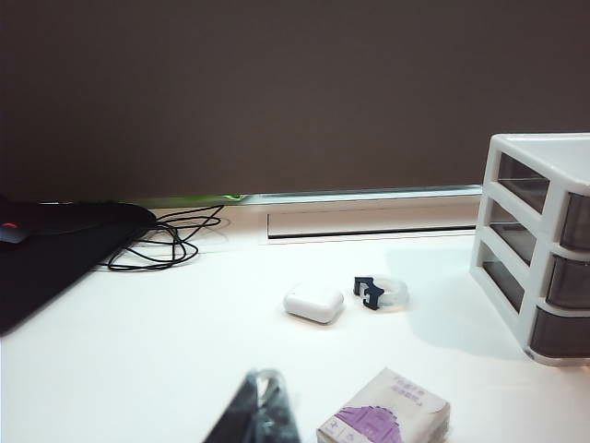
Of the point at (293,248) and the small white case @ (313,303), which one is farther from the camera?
The point at (293,248).
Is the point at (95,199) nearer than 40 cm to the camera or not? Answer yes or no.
No.
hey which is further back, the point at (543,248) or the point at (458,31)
The point at (458,31).
